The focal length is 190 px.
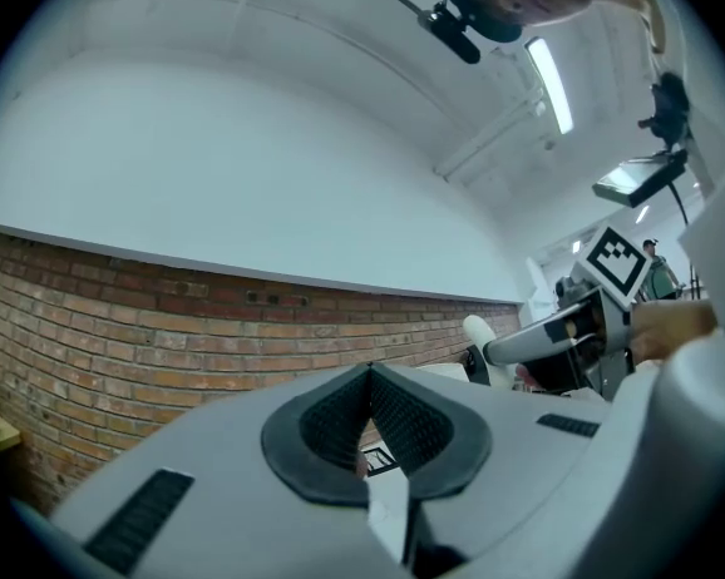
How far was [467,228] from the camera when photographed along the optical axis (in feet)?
5.467

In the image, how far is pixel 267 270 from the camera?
21.41 inches

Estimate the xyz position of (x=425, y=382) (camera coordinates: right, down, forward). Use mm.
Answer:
(29, 44, 80)

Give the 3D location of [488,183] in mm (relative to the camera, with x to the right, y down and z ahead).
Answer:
(1921, -1601, 2289)

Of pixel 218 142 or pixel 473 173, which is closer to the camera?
pixel 218 142

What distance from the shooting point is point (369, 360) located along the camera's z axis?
806mm

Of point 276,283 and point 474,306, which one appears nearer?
point 276,283

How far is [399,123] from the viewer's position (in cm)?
148.5

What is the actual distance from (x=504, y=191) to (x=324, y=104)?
118.65 inches

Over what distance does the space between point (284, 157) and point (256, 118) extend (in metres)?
0.306

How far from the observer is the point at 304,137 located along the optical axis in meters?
0.789

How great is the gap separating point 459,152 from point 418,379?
7.721 feet

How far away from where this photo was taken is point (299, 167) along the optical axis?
2.353ft

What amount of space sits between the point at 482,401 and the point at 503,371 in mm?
142

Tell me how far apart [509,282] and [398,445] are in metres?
2.777

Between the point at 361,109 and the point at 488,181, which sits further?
the point at 488,181

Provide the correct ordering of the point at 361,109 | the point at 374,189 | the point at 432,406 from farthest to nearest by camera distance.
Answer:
the point at 361,109 → the point at 374,189 → the point at 432,406

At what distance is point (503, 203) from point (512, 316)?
2.046 metres

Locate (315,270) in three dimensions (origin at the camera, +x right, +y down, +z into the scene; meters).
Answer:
(-0.161, -0.066, 0.636)

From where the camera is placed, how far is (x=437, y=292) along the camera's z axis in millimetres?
1008

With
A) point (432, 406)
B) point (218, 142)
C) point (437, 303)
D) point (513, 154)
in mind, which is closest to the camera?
point (432, 406)

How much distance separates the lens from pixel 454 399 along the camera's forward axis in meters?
0.065

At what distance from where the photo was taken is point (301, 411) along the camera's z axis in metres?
0.063
